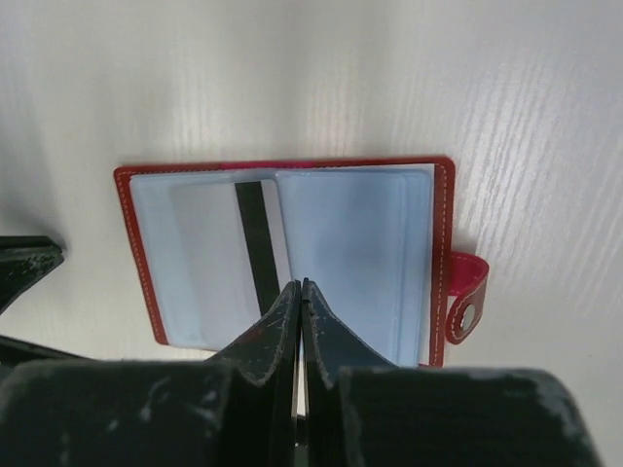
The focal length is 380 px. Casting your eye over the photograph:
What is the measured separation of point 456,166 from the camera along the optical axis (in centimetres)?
15.3

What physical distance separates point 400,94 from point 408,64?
1.1cm

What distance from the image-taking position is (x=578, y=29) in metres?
0.129

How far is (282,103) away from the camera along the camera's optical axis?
6.30 inches

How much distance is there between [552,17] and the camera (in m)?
0.130

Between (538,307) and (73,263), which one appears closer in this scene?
(538,307)

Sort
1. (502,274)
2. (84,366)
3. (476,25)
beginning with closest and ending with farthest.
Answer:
(84,366)
(476,25)
(502,274)

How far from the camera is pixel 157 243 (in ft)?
0.629

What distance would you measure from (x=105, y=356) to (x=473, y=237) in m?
0.226

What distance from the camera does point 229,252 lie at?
0.184 m

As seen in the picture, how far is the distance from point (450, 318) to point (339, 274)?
0.177 feet

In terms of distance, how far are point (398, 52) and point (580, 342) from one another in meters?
0.148

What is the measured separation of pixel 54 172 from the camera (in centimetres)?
19.8

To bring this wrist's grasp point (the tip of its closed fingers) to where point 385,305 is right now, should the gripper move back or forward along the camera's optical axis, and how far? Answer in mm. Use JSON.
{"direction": "forward", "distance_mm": 33}

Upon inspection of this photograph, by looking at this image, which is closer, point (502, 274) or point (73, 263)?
point (502, 274)

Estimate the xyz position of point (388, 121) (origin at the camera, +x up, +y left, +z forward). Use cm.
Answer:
(4.7, -3.1, 15.3)

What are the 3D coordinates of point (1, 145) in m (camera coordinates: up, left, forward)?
(0.048, 0.164, 0.199)

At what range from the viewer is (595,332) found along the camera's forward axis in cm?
16.4

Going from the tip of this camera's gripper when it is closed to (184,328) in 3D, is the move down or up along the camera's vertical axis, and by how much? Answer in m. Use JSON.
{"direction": "down", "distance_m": 0.030}

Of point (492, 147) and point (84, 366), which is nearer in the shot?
point (84, 366)

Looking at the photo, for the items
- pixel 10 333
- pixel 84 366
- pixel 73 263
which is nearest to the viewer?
pixel 84 366

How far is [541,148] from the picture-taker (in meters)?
0.144

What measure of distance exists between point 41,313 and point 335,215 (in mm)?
203

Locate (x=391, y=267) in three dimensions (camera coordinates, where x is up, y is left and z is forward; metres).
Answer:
(-0.014, -0.037, 0.174)

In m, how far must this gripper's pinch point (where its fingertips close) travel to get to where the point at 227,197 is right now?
0.058

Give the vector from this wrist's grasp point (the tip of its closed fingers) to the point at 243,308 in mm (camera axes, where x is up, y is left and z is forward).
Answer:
(-16, 30, 44)

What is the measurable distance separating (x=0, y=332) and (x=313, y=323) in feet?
0.874
